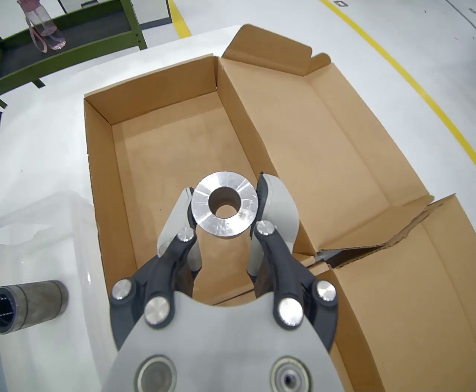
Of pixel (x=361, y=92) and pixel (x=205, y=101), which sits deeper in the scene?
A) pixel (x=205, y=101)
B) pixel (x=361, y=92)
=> B)
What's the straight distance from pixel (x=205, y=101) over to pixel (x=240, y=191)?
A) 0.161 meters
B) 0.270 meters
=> B)
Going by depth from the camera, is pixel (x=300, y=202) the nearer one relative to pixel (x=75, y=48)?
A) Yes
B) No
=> A)
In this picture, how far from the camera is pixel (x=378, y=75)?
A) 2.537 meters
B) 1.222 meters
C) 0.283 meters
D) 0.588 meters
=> B)
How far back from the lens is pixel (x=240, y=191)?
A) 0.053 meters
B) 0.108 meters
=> B)
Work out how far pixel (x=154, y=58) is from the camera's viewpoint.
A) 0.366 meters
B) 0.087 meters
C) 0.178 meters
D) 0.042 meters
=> A)
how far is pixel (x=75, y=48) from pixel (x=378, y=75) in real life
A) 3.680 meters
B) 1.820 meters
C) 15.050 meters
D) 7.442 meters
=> B)
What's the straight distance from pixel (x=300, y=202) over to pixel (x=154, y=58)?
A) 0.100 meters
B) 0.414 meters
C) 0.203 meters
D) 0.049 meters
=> B)
